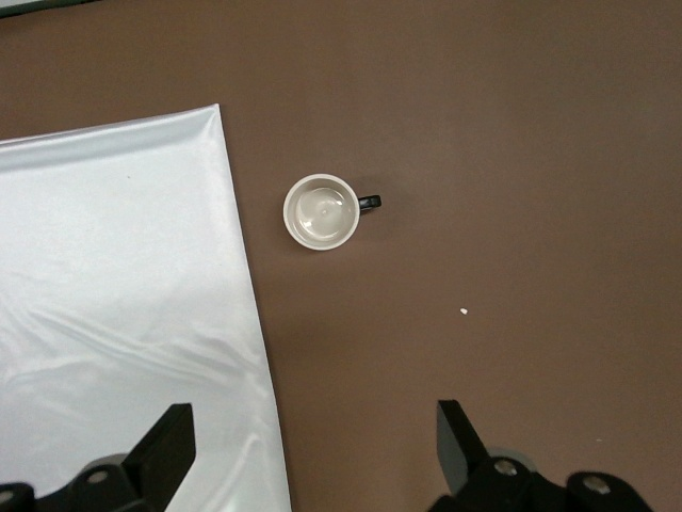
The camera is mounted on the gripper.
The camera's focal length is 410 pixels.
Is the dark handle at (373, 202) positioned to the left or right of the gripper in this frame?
right
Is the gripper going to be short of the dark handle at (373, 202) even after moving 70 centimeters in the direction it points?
no
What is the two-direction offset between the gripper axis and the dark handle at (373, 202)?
right 5.4 centimeters, up 8.8 centimeters
